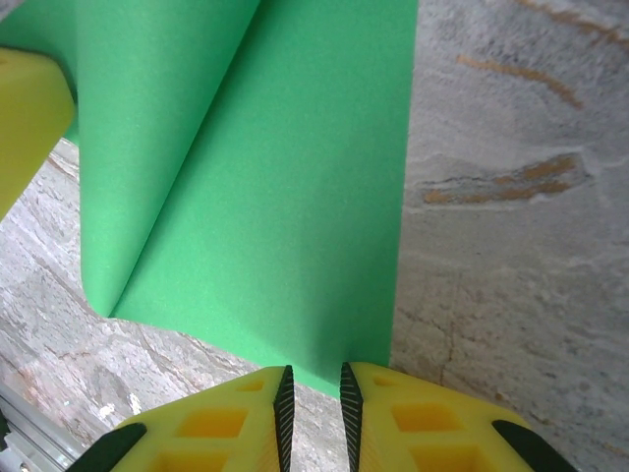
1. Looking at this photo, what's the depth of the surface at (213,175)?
0.090 meters
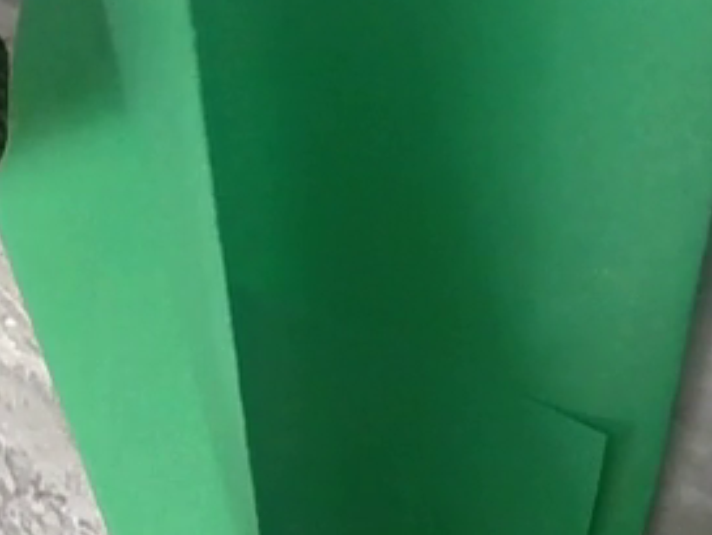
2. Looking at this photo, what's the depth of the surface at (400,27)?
0.095 meters
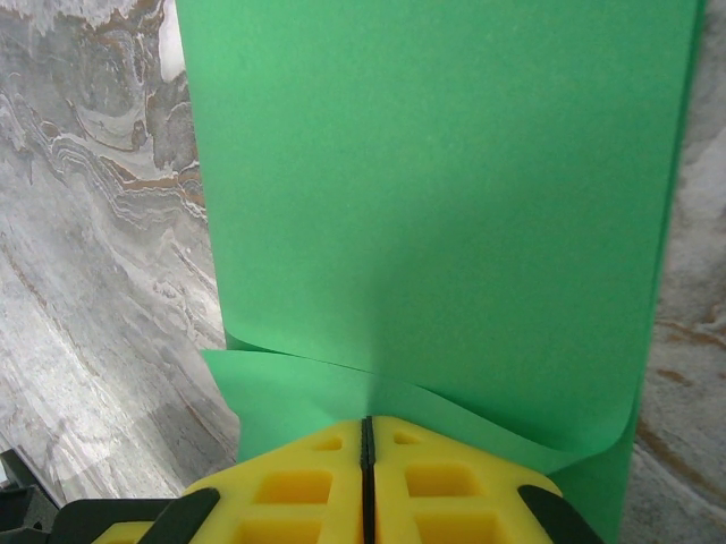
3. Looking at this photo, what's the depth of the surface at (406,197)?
0.074 meters
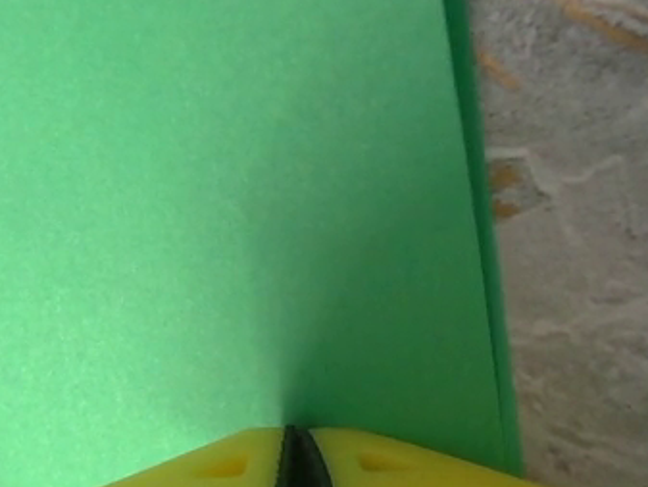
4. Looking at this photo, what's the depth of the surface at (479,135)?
0.065 meters
